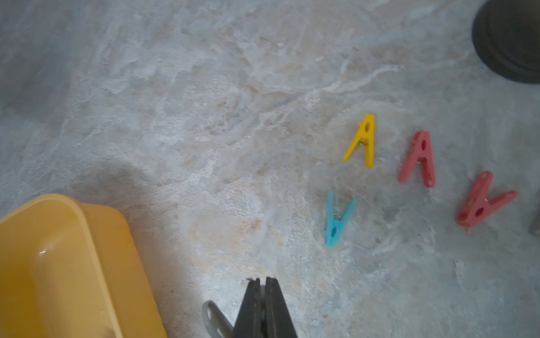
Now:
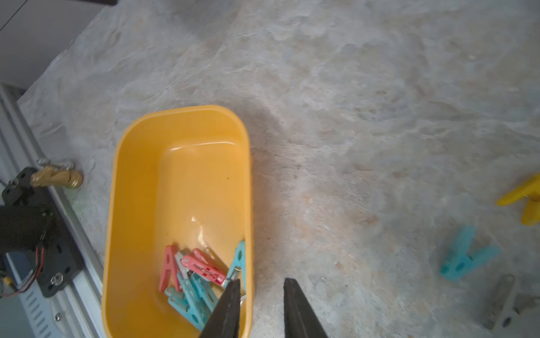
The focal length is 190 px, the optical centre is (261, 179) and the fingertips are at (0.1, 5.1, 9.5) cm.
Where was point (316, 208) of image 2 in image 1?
[205, 238]
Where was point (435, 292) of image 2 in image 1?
[329, 262]
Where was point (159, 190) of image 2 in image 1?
[43, 301]
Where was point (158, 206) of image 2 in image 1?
[47, 318]
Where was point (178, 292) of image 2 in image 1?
out of view
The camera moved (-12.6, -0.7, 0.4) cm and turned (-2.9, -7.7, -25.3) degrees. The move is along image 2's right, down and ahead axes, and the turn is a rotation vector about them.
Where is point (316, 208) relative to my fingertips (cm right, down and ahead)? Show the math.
Same point in image 1: (205, 238)
Lens distortion: small
Corrected for the turn = (205, 238) rotated by (2.9, 7.7, 25.3) degrees = (215, 203)
Shift in x = 215 − 316 = -101 px
Pixels from centre = 215 − 261 = -46 px
Depth = (focal length × move right − pixels from centre × move ahead) ÷ shift = (190 × (-12.6) − (-46) × 0.4) ÷ (-101) = (-2394 − (-18.4)) ÷ (-101) = -2375.6 ÷ (-101) = 23.5 cm
Right of the camera ≈ 6.8 cm
Down from the camera ≈ 3.4 cm
From the fingertips = (right, down, depth) − fingertips = (6.8, 3.4, 23.5) − (0.1, 5.1, 9.5) = (6.7, -1.7, 14.0) cm
Between the fingers? no
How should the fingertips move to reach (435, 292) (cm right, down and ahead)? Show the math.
Same point in image 1: (329, 262)
Lens distortion: small
Corrected for the turn = (329, 262) rotated by (2.9, 7.7, 25.3) degrees = (315, 281)
Shift in x = 315 − 435 = -120 px
Pixels from centre = 315 − 261 = 54 px
Depth = (focal length × move right − pixels from centre × move ahead) ÷ shift = (190 × (-12.6) − 54 × 0.4) ÷ (-120) = (-2394 − 21.6) ÷ (-120) = -2415.6 ÷ (-120) = 20.1 cm
Right of the camera ≈ 18.6 cm
Down from the camera ≈ 11.2 cm
From the fingertips = (right, down, depth) − fingertips = (18.6, 11.2, 20.1) − (0.1, 5.1, 9.5) = (18.5, 6.1, 10.6) cm
Between the fingers? no
